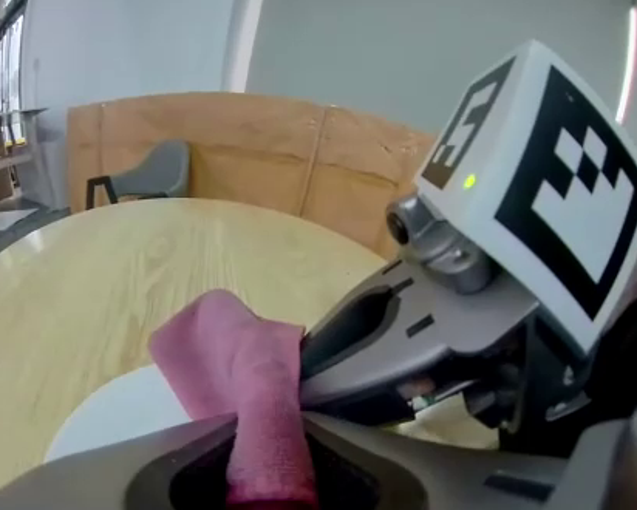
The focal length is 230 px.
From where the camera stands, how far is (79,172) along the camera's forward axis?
1.012 metres

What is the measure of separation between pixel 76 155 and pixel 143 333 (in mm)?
1778

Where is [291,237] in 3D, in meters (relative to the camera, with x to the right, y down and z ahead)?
(-0.044, -0.030, 0.388)

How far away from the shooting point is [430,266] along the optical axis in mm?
91

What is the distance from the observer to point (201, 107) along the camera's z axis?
2.728ft

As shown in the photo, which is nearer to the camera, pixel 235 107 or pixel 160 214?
pixel 160 214

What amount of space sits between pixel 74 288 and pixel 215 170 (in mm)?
904

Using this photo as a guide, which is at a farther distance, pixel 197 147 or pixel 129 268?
pixel 197 147

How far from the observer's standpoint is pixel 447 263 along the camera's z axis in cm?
8.4

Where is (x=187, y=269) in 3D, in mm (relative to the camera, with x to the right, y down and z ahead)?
(-142, 13, 227)

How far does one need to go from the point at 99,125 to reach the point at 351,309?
1638 mm

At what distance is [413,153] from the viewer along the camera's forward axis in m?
0.803

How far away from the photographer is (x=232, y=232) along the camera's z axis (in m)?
0.338

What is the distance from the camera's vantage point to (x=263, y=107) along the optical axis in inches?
31.95

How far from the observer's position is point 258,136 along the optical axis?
0.855m

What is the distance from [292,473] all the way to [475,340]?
71mm

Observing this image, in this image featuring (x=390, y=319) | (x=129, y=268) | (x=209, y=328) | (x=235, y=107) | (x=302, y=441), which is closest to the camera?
(x=302, y=441)
